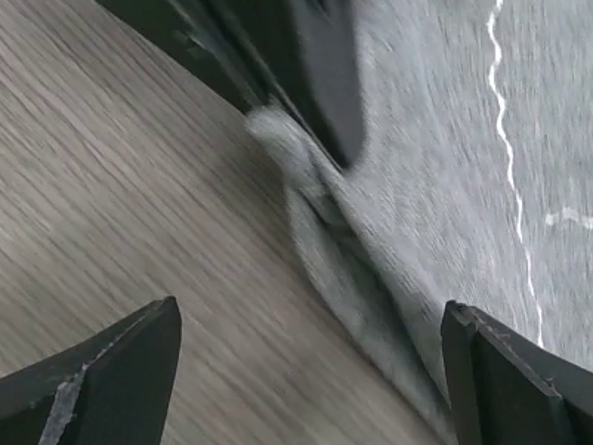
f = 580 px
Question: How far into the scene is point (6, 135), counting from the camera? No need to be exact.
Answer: Depth: 18cm.

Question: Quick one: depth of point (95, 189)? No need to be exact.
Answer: The camera is 18cm from point (95, 189).

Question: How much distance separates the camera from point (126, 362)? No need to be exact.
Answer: It's 11cm away.

